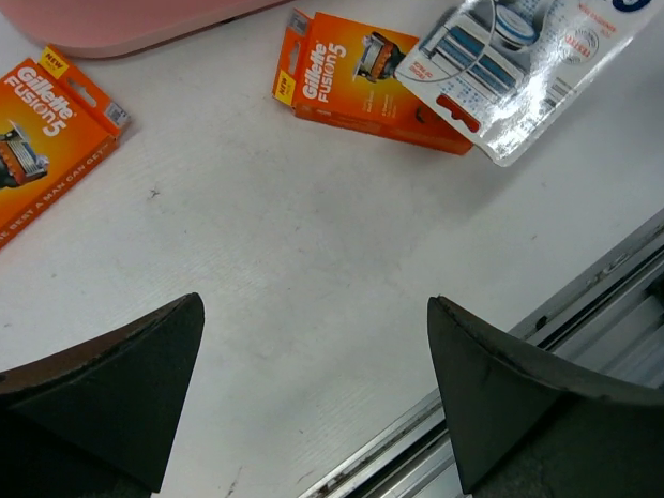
- the metal rail near [590, 314] depth (from camera): 413 millimetres
- camera-to-surface at [511, 382] distance: 82 millimetres
- the surface at [419, 194] z distance from camera: 411 millimetres
- the surface at [419, 194]–the metal rail near [590, 314] distance: 208 millimetres
- the surface at [107, 225] to the surface at [291, 443] straight line: 247 millimetres
- estimated depth of the surface at [578, 360]: 403 millimetres
- depth at the surface at [361, 293]: 385 millimetres
